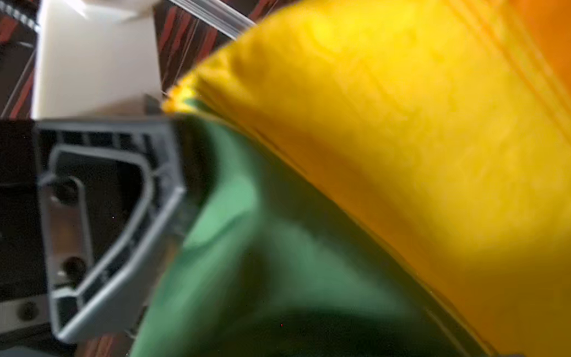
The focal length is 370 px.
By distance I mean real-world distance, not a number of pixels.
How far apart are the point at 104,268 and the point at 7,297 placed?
4.8 cm

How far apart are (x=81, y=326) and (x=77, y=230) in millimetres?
25

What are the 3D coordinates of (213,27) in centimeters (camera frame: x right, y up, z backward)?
(-15.3, 30.3, -81.4)

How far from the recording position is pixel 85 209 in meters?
0.108

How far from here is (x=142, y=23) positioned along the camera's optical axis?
14.5cm

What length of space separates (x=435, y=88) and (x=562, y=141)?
0.096ft

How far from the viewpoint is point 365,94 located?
2.92 inches

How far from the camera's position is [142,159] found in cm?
7.7

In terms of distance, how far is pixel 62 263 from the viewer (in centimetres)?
10.5

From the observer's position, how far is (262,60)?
0.241 ft

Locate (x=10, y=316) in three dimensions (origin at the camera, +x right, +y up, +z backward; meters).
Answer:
(-0.083, -0.039, -0.114)

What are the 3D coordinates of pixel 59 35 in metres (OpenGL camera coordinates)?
(-0.079, 0.046, -0.133)

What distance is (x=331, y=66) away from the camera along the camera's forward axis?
0.240 ft

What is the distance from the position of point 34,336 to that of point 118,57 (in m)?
0.095

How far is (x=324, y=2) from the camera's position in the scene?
0.070m

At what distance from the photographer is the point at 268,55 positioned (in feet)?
0.240

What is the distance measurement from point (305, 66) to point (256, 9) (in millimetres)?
754
